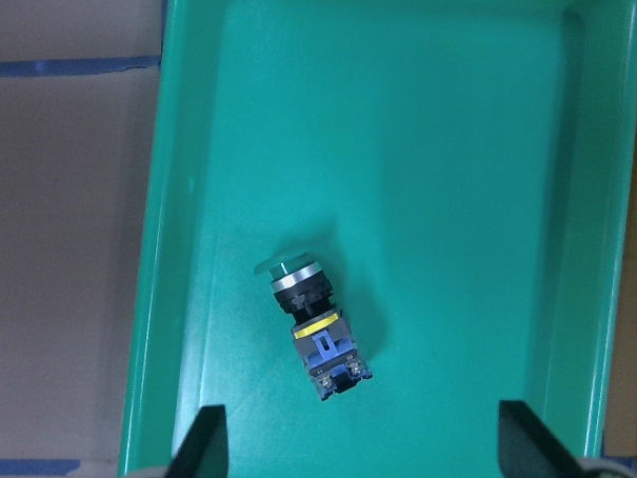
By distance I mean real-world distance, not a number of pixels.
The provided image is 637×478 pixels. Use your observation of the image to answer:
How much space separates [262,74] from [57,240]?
0.16 m

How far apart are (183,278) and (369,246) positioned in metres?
0.11

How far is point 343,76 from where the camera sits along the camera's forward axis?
11.19 inches

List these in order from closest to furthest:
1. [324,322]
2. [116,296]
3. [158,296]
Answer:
[324,322] → [158,296] → [116,296]

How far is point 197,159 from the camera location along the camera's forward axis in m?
0.28

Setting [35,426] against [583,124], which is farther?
[35,426]

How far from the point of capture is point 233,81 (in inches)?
11.27

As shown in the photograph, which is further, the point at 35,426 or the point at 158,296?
the point at 35,426

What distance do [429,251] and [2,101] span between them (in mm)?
269

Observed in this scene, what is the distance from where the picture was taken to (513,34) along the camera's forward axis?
28.0 centimetres

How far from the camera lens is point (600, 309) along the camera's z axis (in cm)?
25.5

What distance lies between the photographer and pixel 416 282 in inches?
11.09

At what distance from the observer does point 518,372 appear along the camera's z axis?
0.912 feet

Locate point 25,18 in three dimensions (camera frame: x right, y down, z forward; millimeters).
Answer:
(-176, -133, 295)

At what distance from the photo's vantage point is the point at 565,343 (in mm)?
268

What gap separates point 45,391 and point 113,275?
3.17 inches

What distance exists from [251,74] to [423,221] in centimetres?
13.2

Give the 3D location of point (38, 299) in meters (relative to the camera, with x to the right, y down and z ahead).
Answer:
(-0.167, 0.036, 0.293)

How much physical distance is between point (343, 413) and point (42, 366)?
181 mm

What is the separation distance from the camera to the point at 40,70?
0.29 m

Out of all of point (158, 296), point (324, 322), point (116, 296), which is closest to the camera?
point (324, 322)

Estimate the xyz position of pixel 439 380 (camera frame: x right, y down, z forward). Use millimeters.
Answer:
(69, 81, 280)
